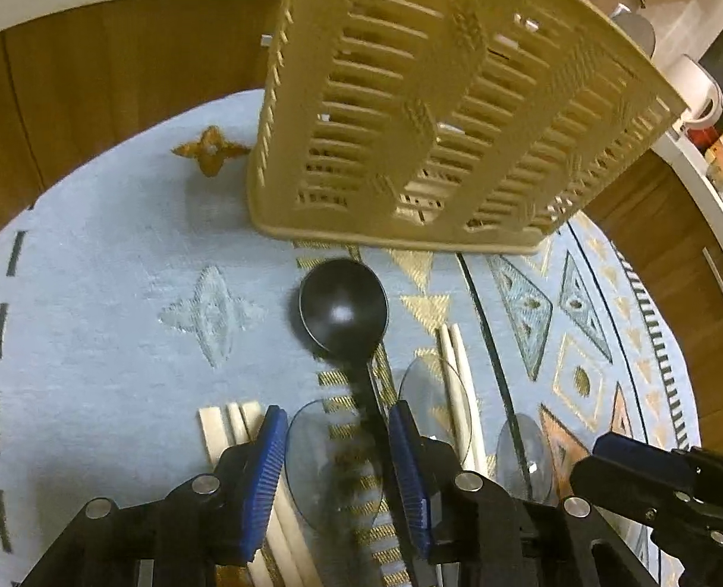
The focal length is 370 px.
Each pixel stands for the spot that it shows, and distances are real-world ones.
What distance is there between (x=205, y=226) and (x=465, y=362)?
13.6 cm

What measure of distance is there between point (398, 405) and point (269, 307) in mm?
68

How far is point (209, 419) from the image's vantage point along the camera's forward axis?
117 millimetres

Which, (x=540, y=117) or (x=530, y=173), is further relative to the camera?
(x=530, y=173)

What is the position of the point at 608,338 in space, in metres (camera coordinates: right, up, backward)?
(0.176, -0.028, -0.216)

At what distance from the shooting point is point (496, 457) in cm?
14.8

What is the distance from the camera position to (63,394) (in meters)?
0.103

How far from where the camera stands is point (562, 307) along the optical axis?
21.0cm

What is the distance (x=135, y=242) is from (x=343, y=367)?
110 mm

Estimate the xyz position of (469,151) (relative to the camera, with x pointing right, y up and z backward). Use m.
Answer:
(0.043, 0.056, -0.133)

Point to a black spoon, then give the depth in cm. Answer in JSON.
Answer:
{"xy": [345, 312], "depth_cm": 14.2}

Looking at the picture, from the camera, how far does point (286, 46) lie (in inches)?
3.40

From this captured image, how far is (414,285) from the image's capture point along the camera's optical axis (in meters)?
0.177

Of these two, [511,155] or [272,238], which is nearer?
[511,155]

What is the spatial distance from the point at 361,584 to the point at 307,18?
7.35 inches

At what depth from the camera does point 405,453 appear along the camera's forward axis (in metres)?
0.091

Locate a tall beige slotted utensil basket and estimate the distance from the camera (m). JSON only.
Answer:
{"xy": [437, 110], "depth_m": 0.112}

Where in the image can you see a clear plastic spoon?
[324,460]

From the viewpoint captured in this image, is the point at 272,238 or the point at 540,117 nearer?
the point at 540,117

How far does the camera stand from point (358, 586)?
0.344 ft
